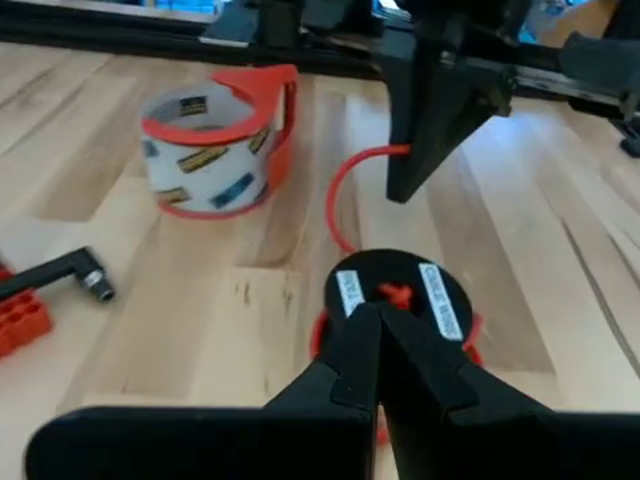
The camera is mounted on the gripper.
Q1. What distance is the spot at (346, 252) from the camera at (cm)? Digits only.
A1. 26.6

Q2. Would the spot at (592, 206) be more than 50 centimeters from the camera in this shot? Write 1 for yes and 0 for no.
A2. 0

Q3. Tell me how far into the scene the spot at (600, 99) sits, measured from the camera. Use cm. Digits only.
A3. 20.2

Q4. How far does the spot at (35, 186) lie from the point of view of this shot (cm)? Digits only.
A4. 28.5

Q5. Tell me which of the spot at (552, 398) and the spot at (24, 46) is more distant from the lens.
A5. spot at (24, 46)

